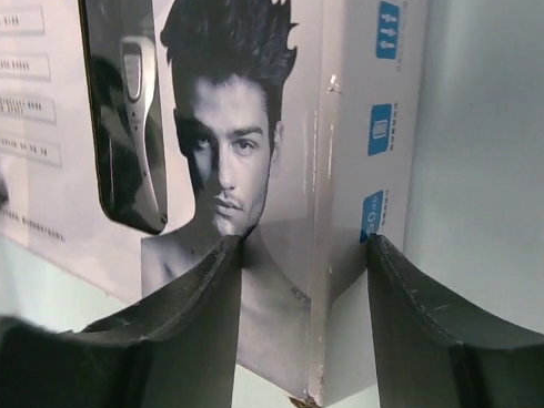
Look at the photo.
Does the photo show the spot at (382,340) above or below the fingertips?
Below.
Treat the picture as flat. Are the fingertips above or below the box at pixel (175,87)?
Below.
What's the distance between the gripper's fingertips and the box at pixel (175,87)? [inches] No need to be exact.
~3 inches.
